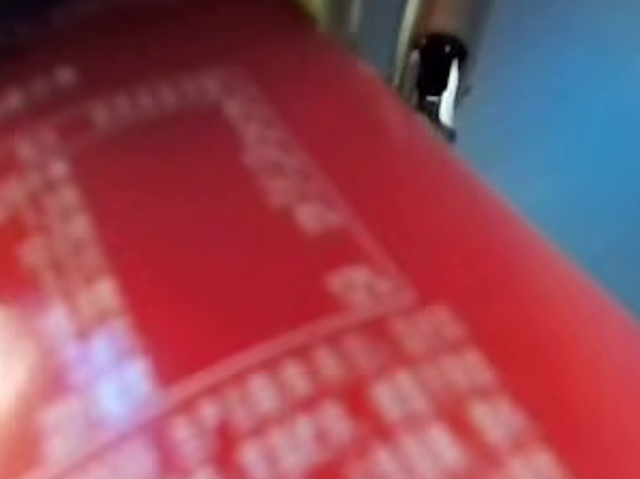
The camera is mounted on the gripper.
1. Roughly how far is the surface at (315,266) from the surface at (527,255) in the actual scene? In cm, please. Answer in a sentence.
A straight line from the surface at (315,266) to the surface at (527,255) would be 2 cm long.
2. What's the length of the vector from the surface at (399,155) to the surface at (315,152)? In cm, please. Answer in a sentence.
The surface at (399,155) and the surface at (315,152) sit about 1 cm from each other.
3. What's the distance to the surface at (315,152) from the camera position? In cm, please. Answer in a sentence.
The surface at (315,152) lies at roughly 6 cm from the camera.
